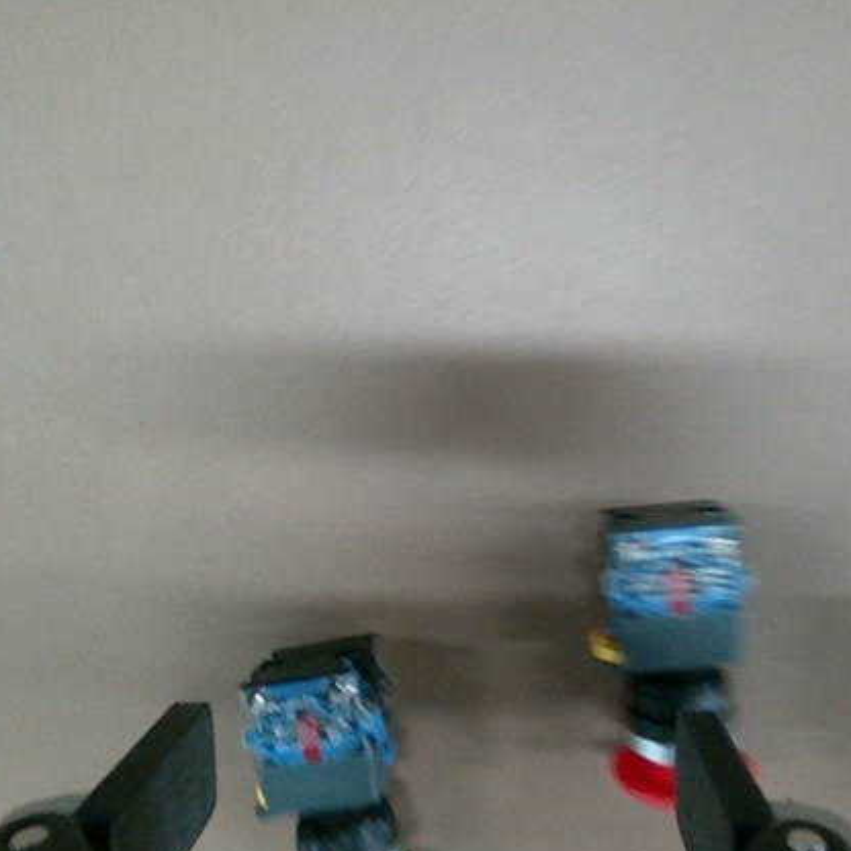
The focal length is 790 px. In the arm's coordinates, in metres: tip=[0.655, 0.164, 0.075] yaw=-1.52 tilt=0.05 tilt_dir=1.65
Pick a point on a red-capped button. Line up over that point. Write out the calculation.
Red-capped button: at (674, 645)
Where the gripper would land: (476, 613)
Offset right in the picture ≈ 0.053 m
Offset up in the picture ≈ 0.001 m
Picture right, in the arm's axes = (cos(yaw), sin(yaw)) = (cos(-1.52), sin(-1.52)) = (0.051, -0.999)
Picture up, in the arm's axes = (-sin(yaw), cos(yaw)) = (0.999, 0.051)
Move = offset right * picture right + offset up * picture up = 0.053 * (0.051, -0.999) + 0.001 * (0.999, 0.051) = (0.004, -0.053) m
Target = tip + move = (0.655, 0.164) + (0.004, -0.053) = (0.659, 0.111) m
Length of the move = sqrt(0.004^2 + (-0.053)^2) = 0.053 m
Lined up already (within 0.02 m)? 0.053 >= 0.02, so no
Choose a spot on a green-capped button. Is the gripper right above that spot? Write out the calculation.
Green-capped button: at (332, 786)
Where the gripper would land: (476, 613)
Offset right in the picture ≈ -0.038 m
Offset up in the picture ≈ -0.039 m
Picture right, in the arm's axes = (cos(yaw), sin(yaw)) = (cos(-1.52), sin(-1.52)) = (0.051, -0.999)
Picture up, in the arm's axes = (-sin(yaw), cos(yaw)) = (0.999, 0.051)
Move = offset right * picture right + offset up * picture up = -0.038 * (0.051, -0.999) + (-0.039) * (0.999, 0.051) = (-0.041, 0.036) m
Target = tip + move = (0.655, 0.164) + (-0.041, 0.036) = (0.614, 0.200) m
Length of the move = sqrt((-0.041)^2 + 0.036^2) = 0.055 m
Lined up (within 0.02 m)? 0.055 >= 0.02, so no
